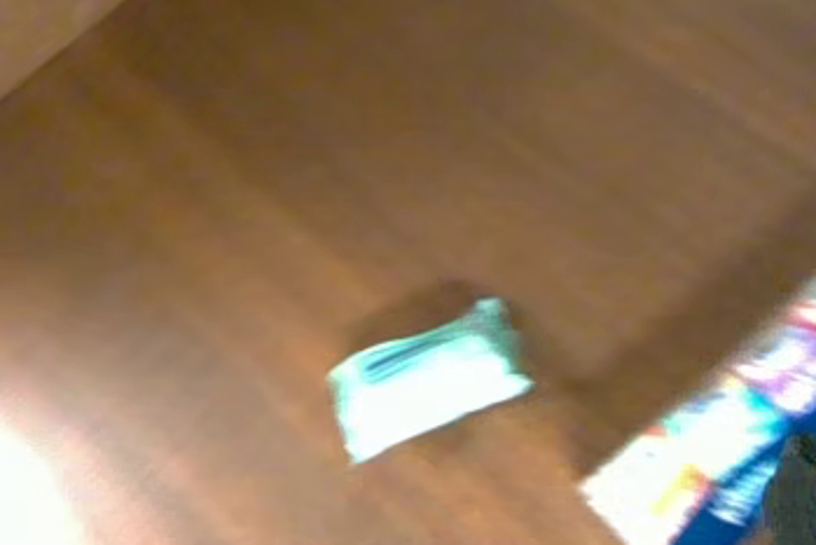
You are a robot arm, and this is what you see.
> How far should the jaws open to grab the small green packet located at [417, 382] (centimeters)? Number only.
5.8
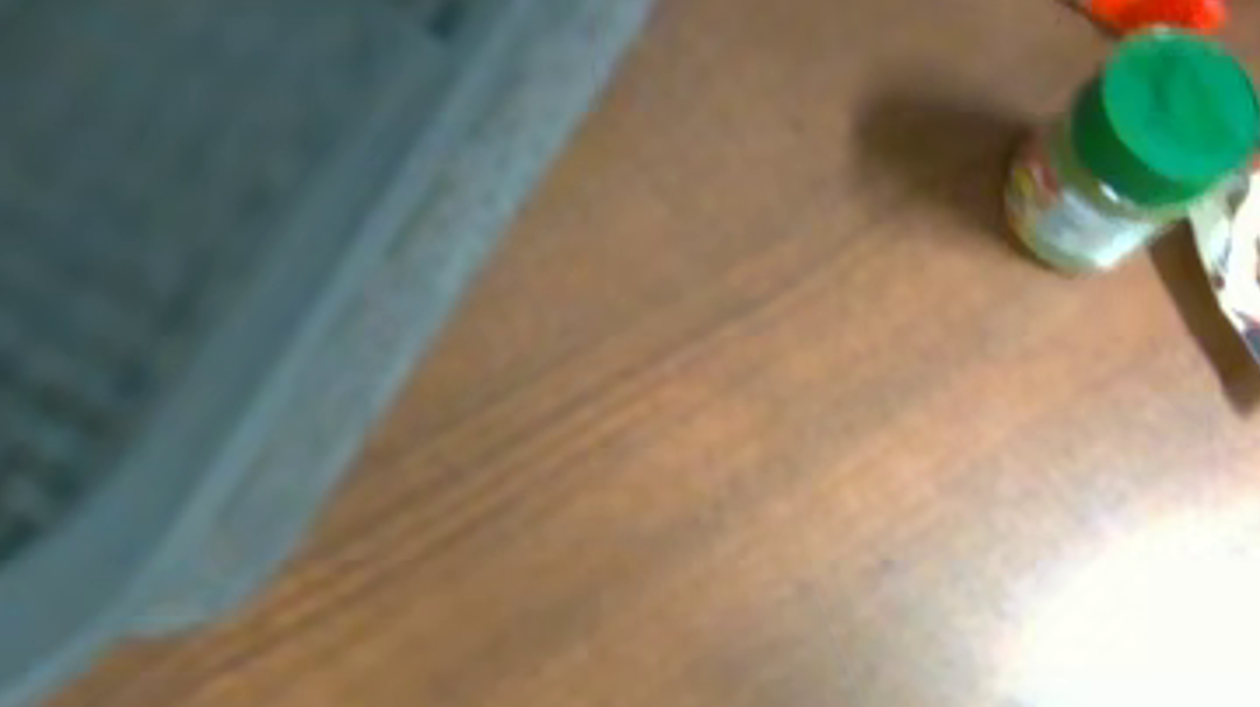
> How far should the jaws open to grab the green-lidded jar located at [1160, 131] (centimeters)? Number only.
6.1
